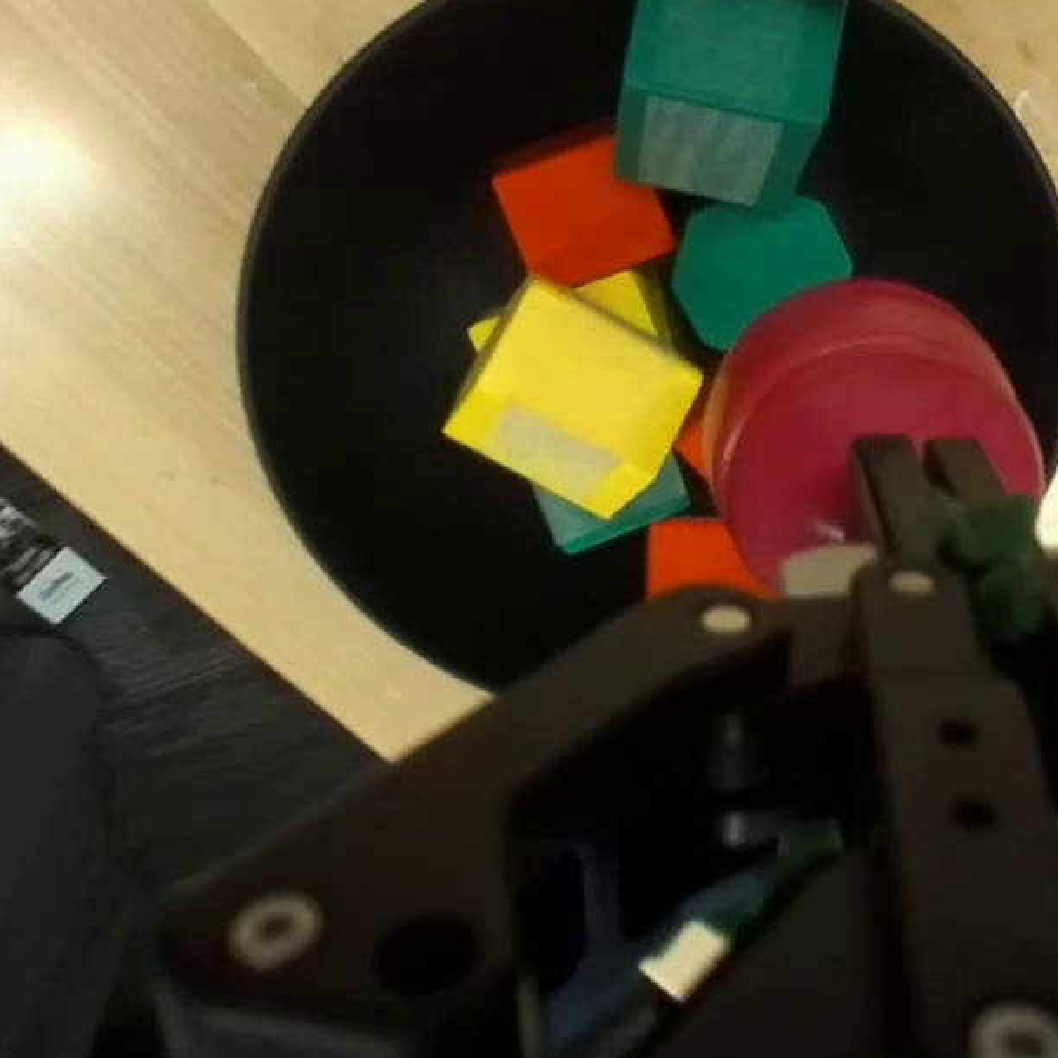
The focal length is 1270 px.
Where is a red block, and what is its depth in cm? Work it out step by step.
Location: (588, 223)
Opposite edges: (556, 143), (608, 274)
Size in pixels = √((608 - 556)² + (274 - 143)²) = 141 px
Physical size ≈ 3.0 cm
Distance from the camera = focal length · physical size / size in pixels = 1270 · 3.0 / 141 = 27.0 cm
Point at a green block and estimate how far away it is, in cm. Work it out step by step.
Location: (733, 35)
Opposite edges: (624, 65), (827, 106)
Size in pixels = √((827 - 624)² + (106 - 65)²) = 207 px
Physical size ≈ 3.8 cm
Distance from the camera = focal length · physical size / size in pixels = 1270 · 3.8 / 207 = 23.3 cm
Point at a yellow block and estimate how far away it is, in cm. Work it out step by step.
Location: (579, 391)
Opposite edges: (481, 349), (669, 450)
Size in pixels = √((669 - 481)² + (450 - 349)²) = 213 px
Physical size ≈ 4.5 cm
Distance from the camera = focal length · physical size / size in pixels = 1270 · 4.5 / 213 = 26.8 cm
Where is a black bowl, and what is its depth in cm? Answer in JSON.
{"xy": [379, 261], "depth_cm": 26.9}
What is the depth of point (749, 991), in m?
0.080
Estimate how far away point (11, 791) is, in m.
1.182
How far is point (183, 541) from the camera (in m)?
0.341
